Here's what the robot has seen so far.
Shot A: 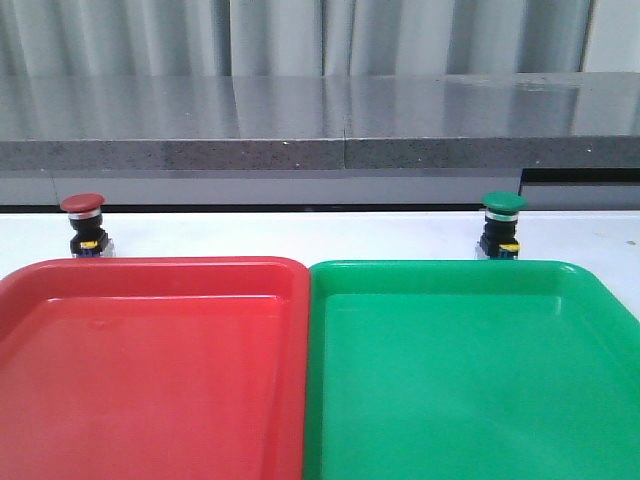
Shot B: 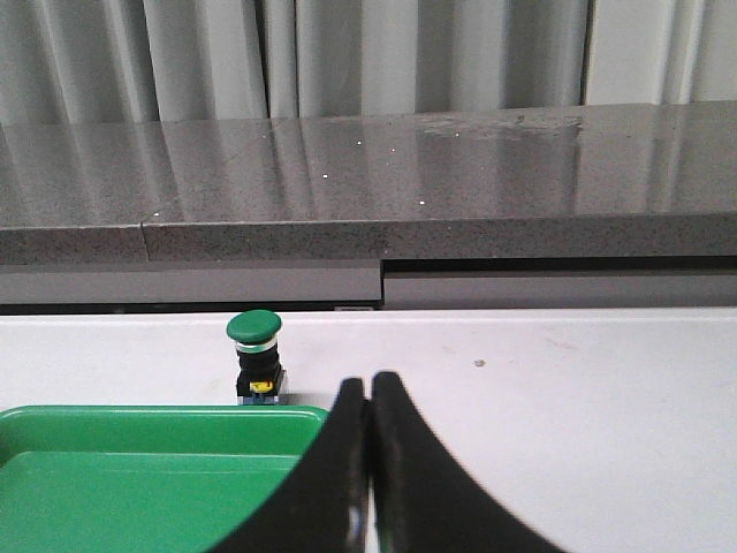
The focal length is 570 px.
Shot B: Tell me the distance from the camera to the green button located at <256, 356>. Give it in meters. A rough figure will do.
0.39

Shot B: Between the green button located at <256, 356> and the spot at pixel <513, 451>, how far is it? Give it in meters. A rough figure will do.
0.18

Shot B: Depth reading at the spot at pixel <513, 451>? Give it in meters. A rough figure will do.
0.38

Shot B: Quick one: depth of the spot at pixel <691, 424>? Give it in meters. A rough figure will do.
0.40

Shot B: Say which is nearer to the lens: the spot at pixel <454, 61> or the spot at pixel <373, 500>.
spot at pixel <373, 500>

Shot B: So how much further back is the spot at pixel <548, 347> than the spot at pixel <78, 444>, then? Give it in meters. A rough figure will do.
0.09

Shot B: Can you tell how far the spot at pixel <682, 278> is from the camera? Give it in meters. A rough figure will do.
0.53

